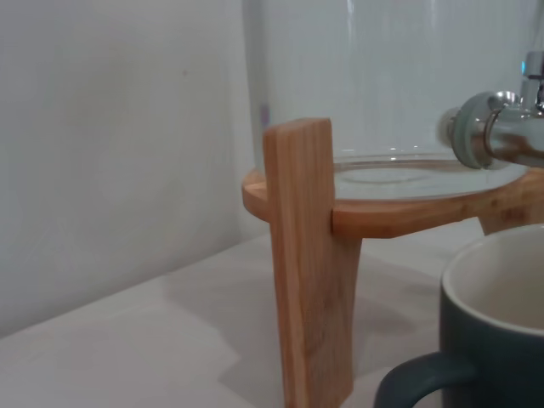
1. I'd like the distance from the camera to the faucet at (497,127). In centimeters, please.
approx. 20.9 cm
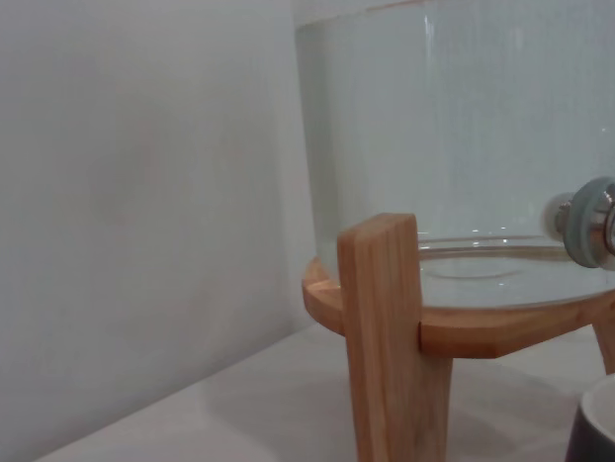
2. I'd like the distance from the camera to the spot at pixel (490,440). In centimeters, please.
approx. 31.7 cm
